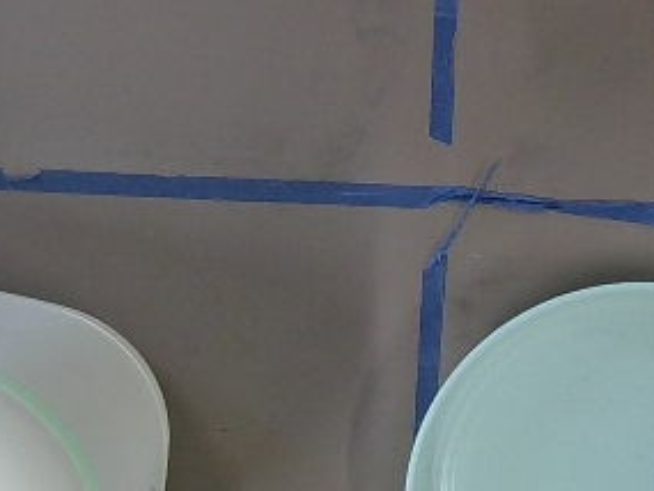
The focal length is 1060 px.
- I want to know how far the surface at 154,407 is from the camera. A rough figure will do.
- 44 cm
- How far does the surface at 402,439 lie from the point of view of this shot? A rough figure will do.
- 48 cm
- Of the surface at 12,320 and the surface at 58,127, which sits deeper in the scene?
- the surface at 58,127
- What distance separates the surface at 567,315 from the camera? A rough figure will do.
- 45 cm
